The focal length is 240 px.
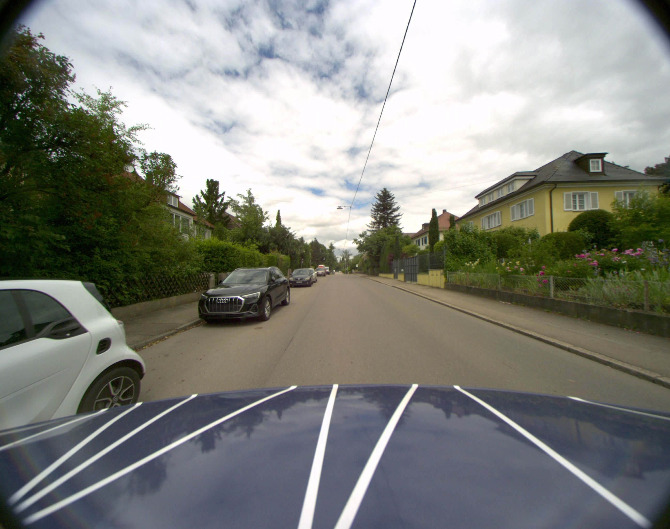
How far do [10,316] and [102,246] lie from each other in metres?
5.51

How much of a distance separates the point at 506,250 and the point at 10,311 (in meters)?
16.4

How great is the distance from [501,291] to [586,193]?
16907mm

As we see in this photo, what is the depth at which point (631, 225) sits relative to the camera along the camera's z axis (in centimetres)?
1182

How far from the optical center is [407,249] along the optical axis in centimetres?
2765

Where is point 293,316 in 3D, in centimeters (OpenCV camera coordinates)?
(-143, 167, 790)

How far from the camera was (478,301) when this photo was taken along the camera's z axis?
30.4 ft

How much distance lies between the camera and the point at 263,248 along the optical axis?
97.4ft

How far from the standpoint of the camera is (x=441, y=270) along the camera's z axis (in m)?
13.4

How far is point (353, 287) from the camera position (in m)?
17.1

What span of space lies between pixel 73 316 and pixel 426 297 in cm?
1117

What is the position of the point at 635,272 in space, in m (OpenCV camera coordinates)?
(8.10, 0.15, 6.38)

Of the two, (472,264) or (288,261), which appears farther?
(288,261)

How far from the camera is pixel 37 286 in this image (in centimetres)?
492

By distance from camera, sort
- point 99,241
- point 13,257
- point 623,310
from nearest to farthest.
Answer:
point 13,257, point 623,310, point 99,241

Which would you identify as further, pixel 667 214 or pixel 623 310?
pixel 667 214

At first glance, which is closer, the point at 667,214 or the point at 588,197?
the point at 667,214

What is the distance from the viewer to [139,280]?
7.50 meters

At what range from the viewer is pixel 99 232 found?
5.99m

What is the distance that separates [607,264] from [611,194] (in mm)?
17790

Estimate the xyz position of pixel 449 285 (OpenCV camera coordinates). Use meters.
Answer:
(5.96, 0.98, 12.39)

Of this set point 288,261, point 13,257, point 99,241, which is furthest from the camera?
point 288,261

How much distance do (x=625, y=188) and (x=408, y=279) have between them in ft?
56.5
